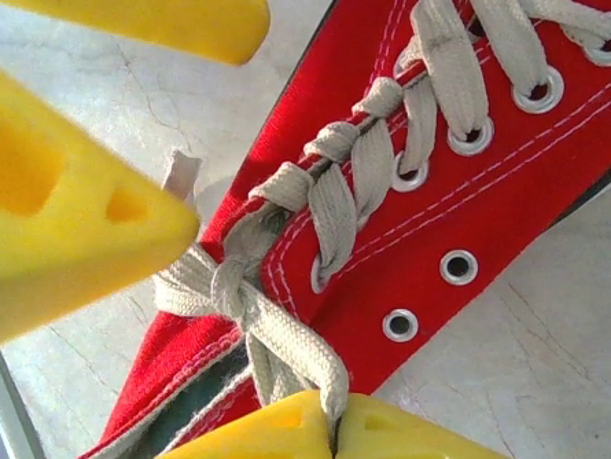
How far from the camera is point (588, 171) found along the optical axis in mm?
106

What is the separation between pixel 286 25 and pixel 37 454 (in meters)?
0.225

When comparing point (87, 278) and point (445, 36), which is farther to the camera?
point (445, 36)

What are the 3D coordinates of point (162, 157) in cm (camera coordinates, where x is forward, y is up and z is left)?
(21.3, 2.8, 5.6)

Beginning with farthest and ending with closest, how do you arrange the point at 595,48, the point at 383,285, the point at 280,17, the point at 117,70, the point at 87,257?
the point at 117,70 → the point at 280,17 → the point at 383,285 → the point at 595,48 → the point at 87,257

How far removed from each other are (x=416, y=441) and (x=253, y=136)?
0.450 feet

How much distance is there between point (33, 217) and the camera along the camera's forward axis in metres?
0.060

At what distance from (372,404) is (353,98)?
0.262 feet

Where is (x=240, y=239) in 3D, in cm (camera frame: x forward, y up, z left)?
(11.6, -0.2, 1.4)

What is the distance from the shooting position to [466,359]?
15.4cm

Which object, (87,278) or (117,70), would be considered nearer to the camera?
(87,278)

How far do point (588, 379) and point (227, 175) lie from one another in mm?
132

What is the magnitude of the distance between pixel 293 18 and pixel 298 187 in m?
0.093

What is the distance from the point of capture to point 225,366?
0.441ft

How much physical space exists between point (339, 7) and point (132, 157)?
4.58 inches

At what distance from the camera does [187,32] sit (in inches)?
4.47

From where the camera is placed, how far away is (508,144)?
4.30 inches

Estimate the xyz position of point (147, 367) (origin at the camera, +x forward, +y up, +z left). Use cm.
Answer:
(15.2, -3.8, 4.4)

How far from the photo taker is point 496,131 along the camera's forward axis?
0.359ft

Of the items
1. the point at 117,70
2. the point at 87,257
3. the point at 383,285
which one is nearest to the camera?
the point at 87,257

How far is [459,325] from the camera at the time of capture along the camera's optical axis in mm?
155

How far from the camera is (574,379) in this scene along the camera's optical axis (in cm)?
14.0
